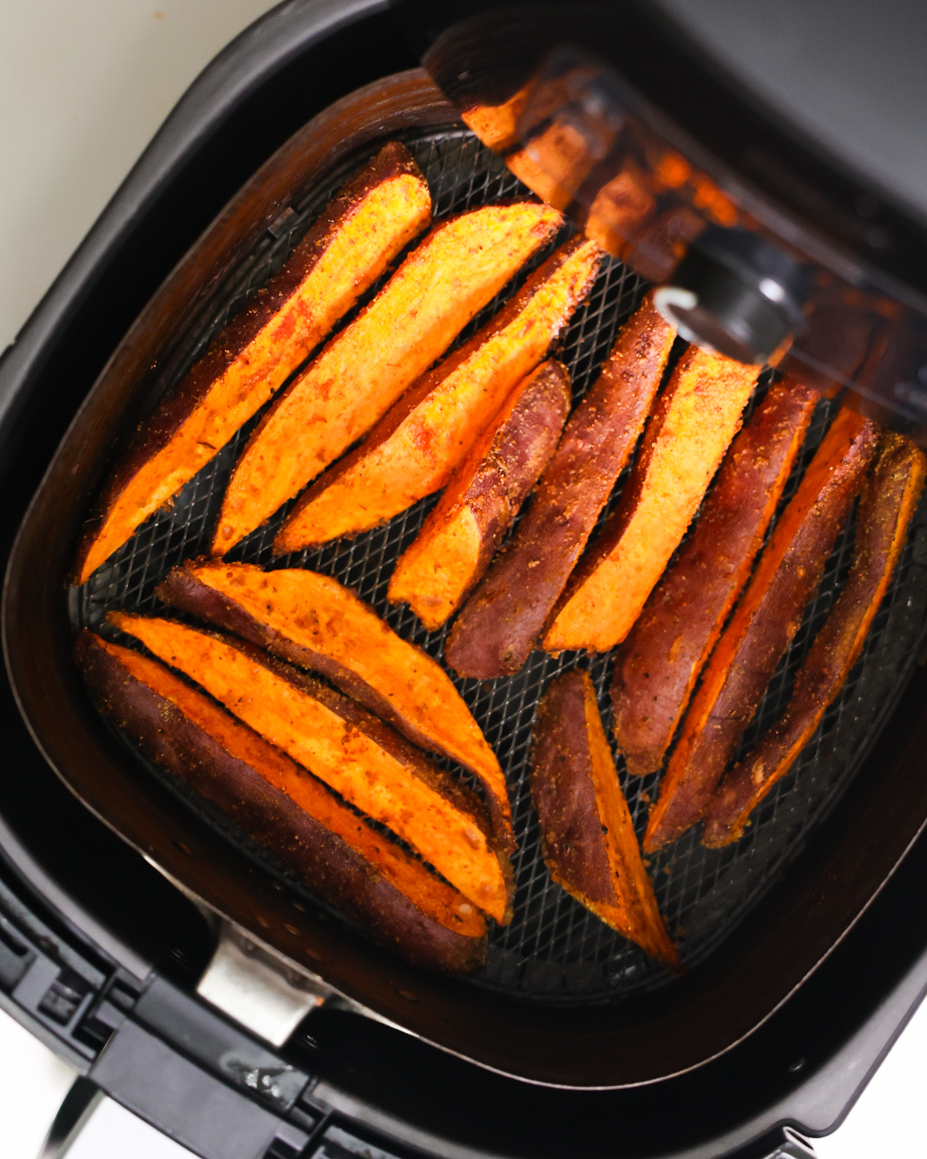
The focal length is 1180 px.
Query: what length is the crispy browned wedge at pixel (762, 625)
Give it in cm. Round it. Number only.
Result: 12
